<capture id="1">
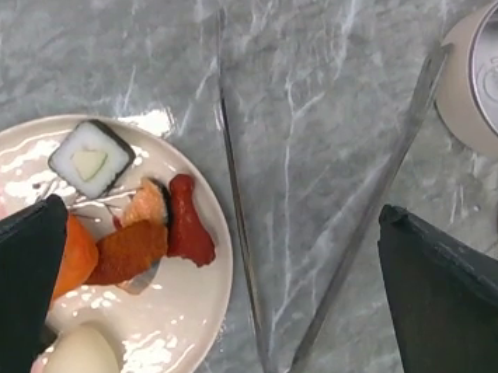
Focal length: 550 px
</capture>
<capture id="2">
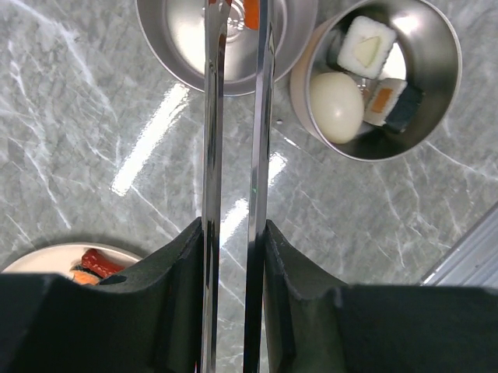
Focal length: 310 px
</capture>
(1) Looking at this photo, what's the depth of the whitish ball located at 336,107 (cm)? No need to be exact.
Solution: 24
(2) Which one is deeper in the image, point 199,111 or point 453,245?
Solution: point 453,245
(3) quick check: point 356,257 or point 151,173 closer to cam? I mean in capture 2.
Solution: point 151,173
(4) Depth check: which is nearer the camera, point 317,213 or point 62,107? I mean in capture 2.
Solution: point 62,107
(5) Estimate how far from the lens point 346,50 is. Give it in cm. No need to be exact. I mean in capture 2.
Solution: 24
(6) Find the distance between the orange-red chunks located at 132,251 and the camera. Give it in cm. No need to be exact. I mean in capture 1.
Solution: 35
